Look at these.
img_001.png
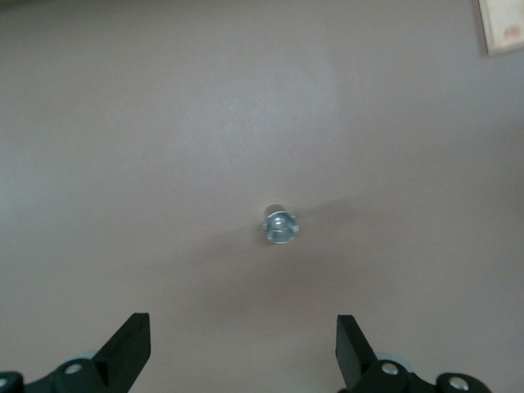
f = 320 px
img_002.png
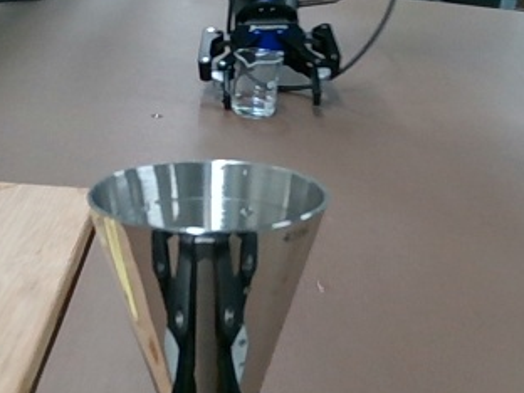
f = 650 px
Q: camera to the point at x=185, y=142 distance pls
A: about 0.593 m
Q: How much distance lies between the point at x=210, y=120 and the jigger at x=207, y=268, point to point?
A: about 0.546 m
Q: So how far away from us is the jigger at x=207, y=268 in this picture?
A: about 0.109 m
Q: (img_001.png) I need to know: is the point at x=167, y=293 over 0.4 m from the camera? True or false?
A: true
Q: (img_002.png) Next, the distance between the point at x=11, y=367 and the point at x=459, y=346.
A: about 0.243 m
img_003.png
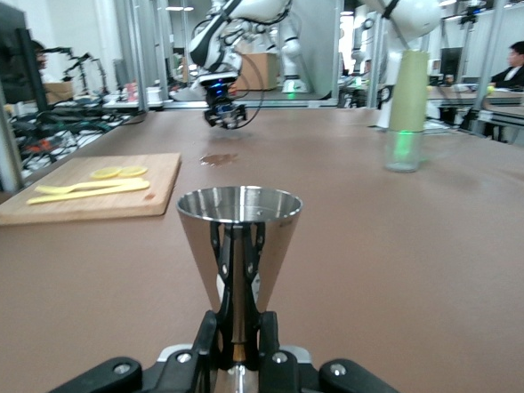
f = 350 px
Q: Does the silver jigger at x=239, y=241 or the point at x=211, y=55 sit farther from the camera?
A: the point at x=211, y=55
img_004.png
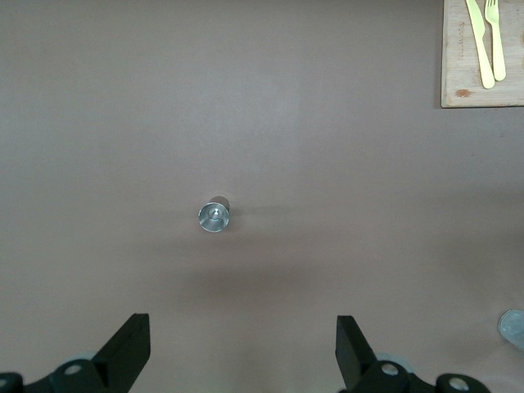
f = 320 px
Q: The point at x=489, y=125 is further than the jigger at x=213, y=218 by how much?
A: about 0.114 m
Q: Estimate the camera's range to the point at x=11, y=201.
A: about 0.592 m
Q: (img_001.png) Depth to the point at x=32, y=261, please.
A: about 0.572 m
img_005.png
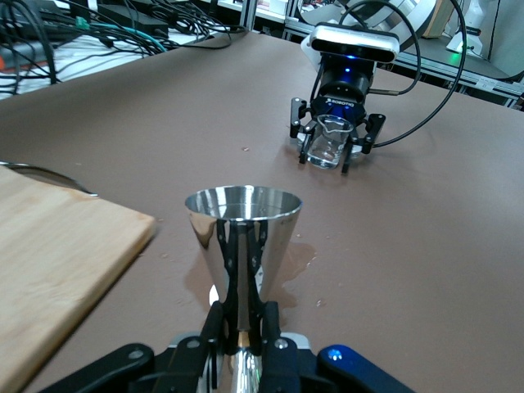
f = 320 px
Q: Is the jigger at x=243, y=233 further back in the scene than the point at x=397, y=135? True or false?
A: false
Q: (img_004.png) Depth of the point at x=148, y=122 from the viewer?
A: about 0.587 m
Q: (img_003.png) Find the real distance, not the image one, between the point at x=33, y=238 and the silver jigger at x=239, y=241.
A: about 0.439 m
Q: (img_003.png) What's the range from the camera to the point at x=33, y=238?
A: about 0.439 m
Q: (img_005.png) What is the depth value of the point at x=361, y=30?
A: about 0.389 m
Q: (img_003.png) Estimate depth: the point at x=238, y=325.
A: about 0.126 m
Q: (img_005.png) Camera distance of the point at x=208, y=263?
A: about 0.124 m
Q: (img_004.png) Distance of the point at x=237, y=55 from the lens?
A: about 0.580 m
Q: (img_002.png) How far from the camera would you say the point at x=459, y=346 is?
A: about 0.378 m
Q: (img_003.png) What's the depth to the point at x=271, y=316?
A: about 0.153 m
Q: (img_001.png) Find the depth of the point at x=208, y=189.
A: about 0.568 m
